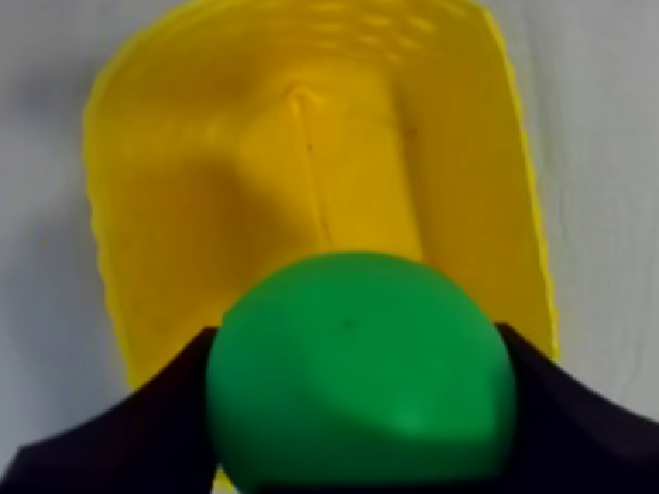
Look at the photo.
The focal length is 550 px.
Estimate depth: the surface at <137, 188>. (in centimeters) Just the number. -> 25.8
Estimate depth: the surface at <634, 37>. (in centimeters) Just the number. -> 31.6
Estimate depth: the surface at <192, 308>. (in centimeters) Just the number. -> 28.9
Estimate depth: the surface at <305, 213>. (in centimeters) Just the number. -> 33.4
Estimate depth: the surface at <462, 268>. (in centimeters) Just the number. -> 30.0
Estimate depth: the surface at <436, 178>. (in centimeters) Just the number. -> 31.2
